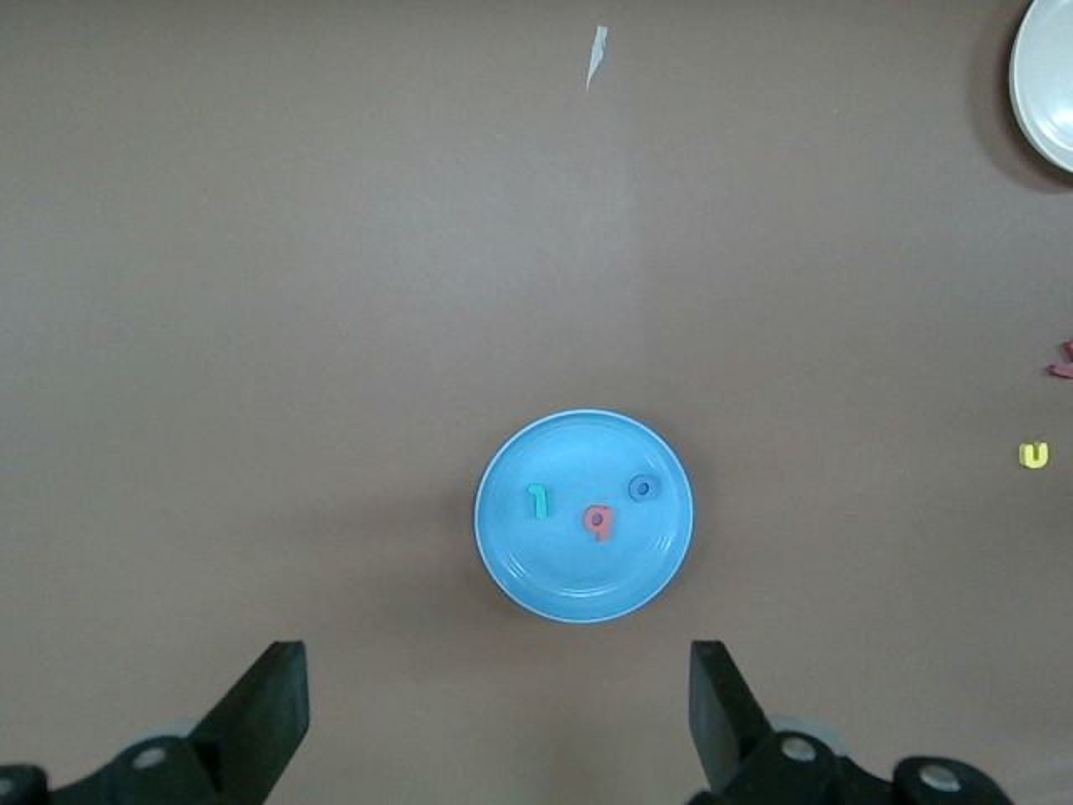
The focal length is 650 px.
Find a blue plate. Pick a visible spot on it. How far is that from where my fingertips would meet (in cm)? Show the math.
Where the fingertips would meet: pixel (500, 655), depth ≈ 16.4 cm
Blue plate: pixel (582, 519), depth ≈ 60.5 cm
Ahead = object depth - fingertip depth = 60.5 - 16.4 = 44.1 cm
Right of the fingertips ≈ 4.8 cm
Down from the fingertips ≈ 3.9 cm
Total distance = sqrt(ahead^2 + right^2 + down^2) = sqrt(44.1^2 + 4.8^2 + 3.9^2) = 44.5 cm
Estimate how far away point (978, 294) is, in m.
0.610
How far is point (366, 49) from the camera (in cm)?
55.2
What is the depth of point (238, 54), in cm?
54.6
